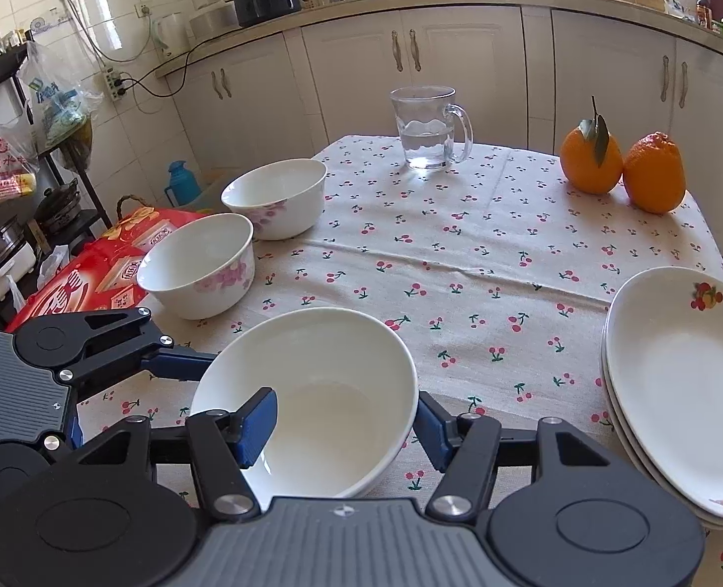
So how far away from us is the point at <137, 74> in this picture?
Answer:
50.1 inches
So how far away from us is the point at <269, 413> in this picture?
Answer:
5.0 inches
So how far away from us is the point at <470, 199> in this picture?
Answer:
14.7 inches
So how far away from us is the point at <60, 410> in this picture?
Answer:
4.5 inches
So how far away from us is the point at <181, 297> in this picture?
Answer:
10.0 inches
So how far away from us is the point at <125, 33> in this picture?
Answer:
44.5 inches
